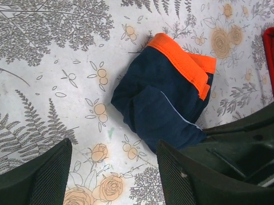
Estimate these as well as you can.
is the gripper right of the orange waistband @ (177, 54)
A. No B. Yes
A
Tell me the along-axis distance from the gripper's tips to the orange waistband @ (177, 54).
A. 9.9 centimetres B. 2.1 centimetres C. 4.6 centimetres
A
